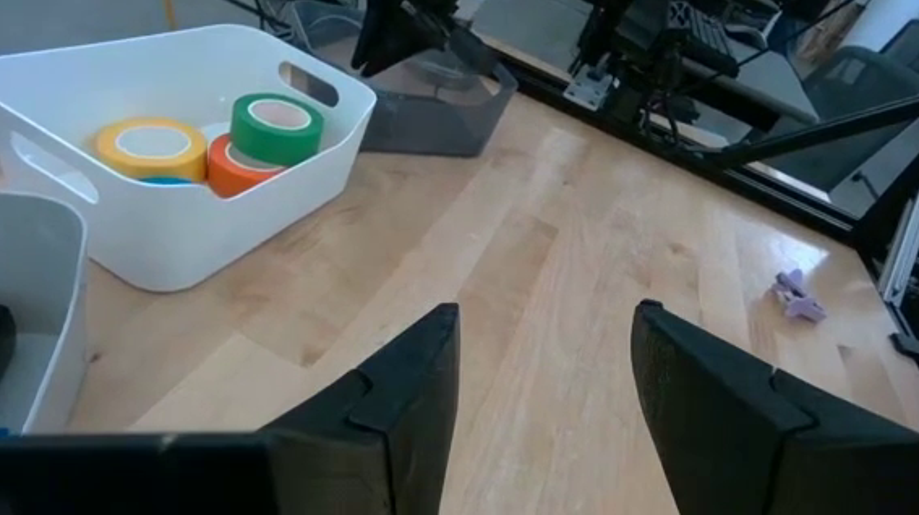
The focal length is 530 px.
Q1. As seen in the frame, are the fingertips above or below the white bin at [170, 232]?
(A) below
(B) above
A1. A

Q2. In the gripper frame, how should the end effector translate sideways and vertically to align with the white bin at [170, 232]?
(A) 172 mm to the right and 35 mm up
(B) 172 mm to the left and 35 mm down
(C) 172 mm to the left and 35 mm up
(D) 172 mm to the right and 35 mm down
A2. B

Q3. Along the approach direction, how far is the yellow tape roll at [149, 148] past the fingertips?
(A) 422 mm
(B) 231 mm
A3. B

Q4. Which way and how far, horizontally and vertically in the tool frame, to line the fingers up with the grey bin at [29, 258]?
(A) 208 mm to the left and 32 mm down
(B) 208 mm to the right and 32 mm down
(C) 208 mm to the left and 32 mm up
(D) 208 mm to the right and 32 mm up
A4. A

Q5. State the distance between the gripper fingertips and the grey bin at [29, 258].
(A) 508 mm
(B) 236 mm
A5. B

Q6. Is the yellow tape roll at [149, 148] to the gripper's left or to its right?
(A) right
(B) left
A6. B

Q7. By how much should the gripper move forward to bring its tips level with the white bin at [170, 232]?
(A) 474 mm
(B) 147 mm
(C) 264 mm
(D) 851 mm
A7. B

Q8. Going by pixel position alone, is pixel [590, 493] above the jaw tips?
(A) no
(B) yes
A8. A

